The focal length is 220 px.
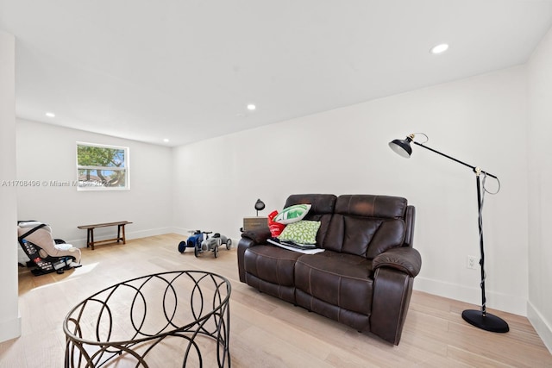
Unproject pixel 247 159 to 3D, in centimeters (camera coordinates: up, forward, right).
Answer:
(46, 419, -55)

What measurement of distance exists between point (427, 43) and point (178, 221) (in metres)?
5.76

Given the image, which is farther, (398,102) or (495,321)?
(398,102)

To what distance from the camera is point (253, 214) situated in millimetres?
4121

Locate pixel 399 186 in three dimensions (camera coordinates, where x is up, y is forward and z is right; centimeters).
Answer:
(-3, 260, 145)

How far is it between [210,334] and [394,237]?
5.79ft

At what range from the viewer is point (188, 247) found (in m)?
4.20

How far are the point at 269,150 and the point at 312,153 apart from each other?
859 millimetres

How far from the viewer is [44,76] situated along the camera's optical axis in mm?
2215

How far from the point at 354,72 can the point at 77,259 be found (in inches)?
173

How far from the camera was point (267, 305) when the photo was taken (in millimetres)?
2148

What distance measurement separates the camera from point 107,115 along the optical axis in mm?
3387

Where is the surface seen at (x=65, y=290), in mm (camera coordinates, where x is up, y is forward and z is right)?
(-1207, 2498, -2370)

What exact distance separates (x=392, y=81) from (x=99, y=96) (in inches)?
132

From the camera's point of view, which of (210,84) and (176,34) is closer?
(176,34)

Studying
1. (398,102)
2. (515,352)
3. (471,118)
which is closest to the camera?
(515,352)

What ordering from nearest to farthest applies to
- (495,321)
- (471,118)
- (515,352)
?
1. (515,352)
2. (495,321)
3. (471,118)

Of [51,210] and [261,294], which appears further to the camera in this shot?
[51,210]

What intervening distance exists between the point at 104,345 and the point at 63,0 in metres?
1.90

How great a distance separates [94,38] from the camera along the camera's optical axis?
1.66 metres

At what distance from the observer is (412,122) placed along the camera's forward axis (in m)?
2.53

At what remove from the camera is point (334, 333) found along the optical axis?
173 cm

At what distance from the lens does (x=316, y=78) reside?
227 cm
